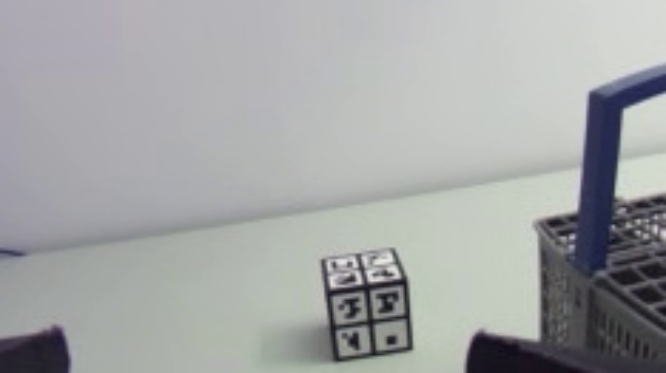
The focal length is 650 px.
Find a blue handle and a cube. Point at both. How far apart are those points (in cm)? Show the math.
Blue handle: pixel (644, 86), depth ≈ 25.4 cm
Cube: pixel (365, 274), depth ≈ 46.8 cm
Gap across the image ≈ 14.8 cm
Depth gap = 46.8 - 25.4 = 21.4 cm
Straight-line distance = sqrt(gap across the image^2 + depth gap^2) = sqrt(14.8^2 + 21.4^2) = 26.0 cm
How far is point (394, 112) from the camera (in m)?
0.78
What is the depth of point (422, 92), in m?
0.77
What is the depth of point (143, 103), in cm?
77.3
